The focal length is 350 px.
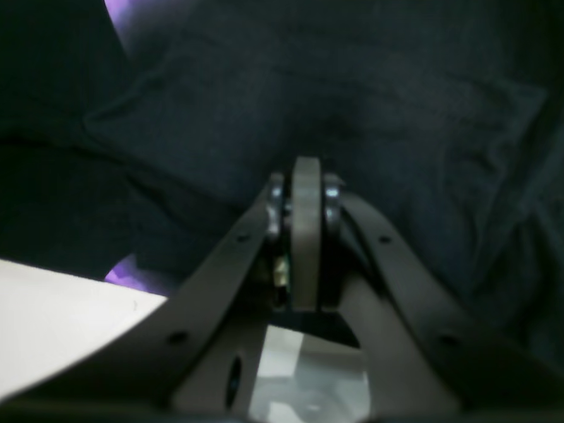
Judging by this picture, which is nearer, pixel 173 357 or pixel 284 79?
pixel 173 357

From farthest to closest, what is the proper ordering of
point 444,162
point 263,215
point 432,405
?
point 444,162
point 263,215
point 432,405

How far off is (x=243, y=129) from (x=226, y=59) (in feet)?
0.114

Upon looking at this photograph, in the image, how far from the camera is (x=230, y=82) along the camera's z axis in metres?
0.171

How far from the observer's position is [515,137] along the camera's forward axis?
0.141 meters

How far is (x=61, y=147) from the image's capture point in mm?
204

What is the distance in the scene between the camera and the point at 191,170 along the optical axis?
0.176 m

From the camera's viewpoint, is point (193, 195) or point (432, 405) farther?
point (193, 195)

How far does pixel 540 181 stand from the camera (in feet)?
0.459

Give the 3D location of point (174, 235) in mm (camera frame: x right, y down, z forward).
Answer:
(-55, 12, 185)

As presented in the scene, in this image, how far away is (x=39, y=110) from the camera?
20.6 cm

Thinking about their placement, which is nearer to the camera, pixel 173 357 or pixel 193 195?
pixel 173 357

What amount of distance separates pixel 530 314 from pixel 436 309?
104 millimetres

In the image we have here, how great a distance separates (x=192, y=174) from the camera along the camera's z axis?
17.6cm

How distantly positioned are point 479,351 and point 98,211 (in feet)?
0.650

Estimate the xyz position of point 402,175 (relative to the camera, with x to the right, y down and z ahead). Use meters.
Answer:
(0.053, -0.016, 0.148)

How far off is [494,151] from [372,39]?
0.072m

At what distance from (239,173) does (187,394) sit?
5.13 inches

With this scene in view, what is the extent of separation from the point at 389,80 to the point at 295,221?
0.299 ft

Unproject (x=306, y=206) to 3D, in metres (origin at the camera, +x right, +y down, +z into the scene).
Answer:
(0.007, -0.002, 0.098)

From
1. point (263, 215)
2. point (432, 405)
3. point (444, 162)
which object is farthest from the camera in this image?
point (444, 162)

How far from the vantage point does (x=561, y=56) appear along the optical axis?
0.138 m

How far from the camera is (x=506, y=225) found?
136 mm
